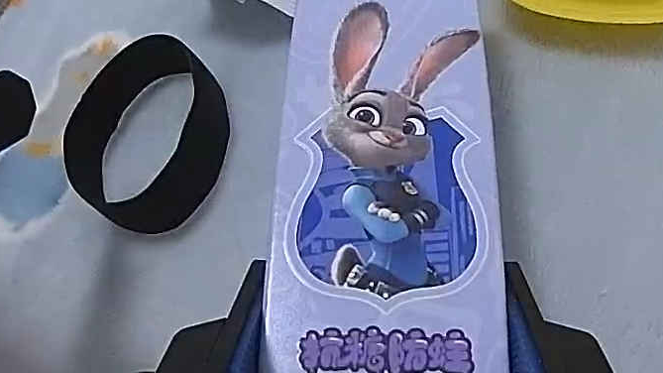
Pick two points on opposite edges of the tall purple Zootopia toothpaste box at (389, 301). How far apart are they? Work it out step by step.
Real size ~ 4.2 cm
Endpoints: (266, 301), (504, 301)
Size in pixels = 504 - 266 = 238 px
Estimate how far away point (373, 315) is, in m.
0.100
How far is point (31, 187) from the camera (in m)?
0.190
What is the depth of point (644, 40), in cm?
15.6
